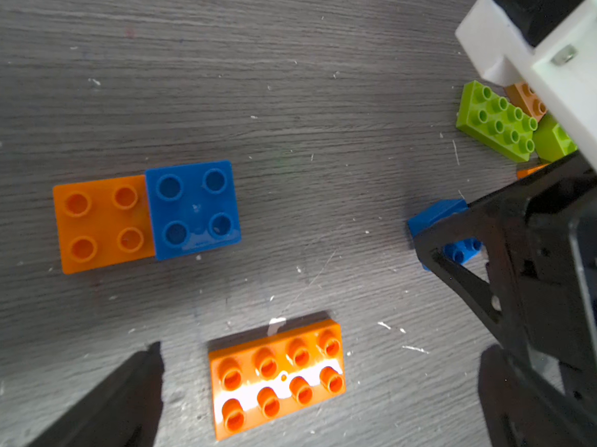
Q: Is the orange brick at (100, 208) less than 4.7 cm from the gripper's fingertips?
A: no
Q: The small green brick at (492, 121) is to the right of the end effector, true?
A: yes
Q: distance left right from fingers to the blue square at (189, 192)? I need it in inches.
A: left: 1.8 in
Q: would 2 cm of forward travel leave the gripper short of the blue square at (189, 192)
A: yes
